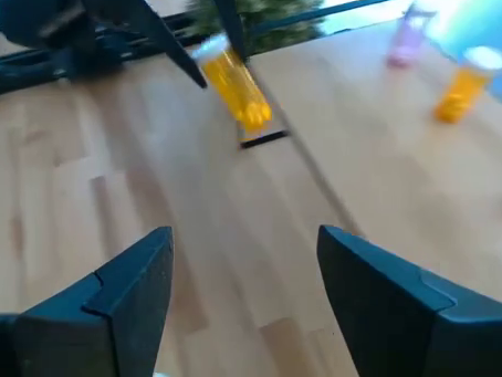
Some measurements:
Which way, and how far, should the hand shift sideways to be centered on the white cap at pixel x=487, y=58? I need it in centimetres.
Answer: 19cm right
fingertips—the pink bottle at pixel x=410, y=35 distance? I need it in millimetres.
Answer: 333mm
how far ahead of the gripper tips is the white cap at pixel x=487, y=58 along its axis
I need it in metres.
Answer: 0.19m
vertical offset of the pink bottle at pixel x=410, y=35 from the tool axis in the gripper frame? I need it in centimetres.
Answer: 6cm up
